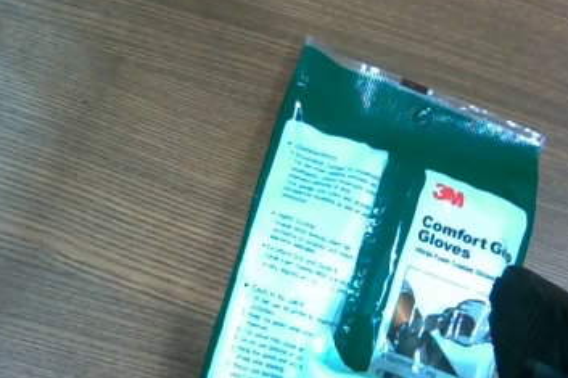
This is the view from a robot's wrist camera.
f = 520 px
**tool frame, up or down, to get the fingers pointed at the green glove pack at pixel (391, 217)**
down

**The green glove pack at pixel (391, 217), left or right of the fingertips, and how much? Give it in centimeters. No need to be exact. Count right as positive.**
8

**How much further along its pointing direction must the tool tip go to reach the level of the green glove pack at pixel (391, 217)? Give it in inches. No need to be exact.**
5

